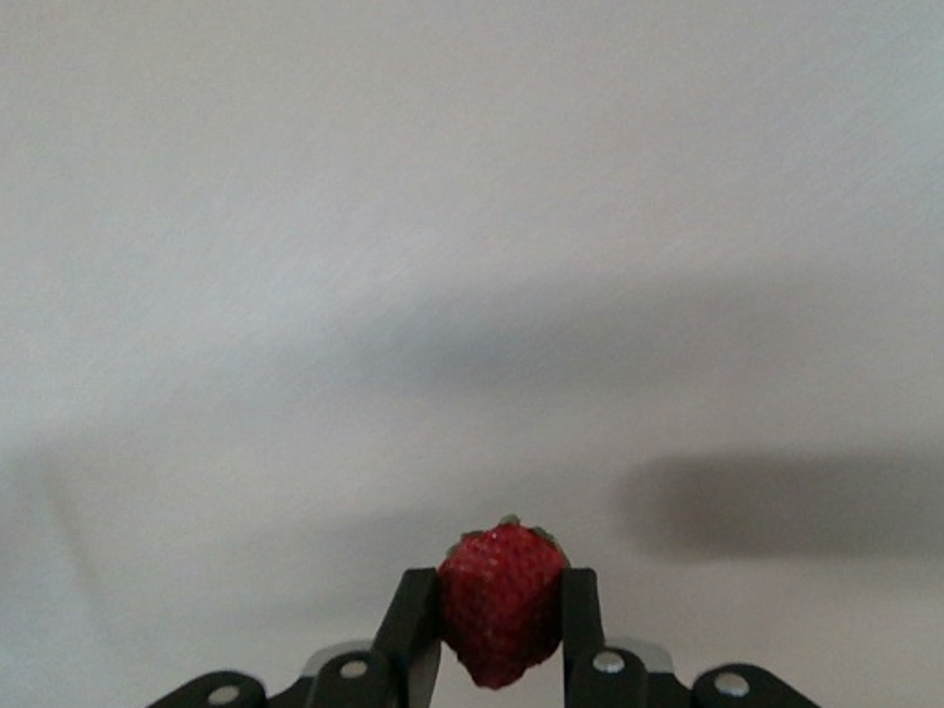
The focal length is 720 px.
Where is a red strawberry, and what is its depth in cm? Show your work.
Pixel: (502, 572)
Edges: (444, 640), (563, 556)
Span in pixels = √((563 − 444)² + (640 − 556)²) = 146 px
Real span ≈ 3.0 cm
Depth = focal length × real span ÷ span in pixels = 720 × 3.0 ÷ 146 = 14.8 cm
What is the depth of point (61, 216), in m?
0.26
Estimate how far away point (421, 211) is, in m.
0.21
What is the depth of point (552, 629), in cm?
14.8
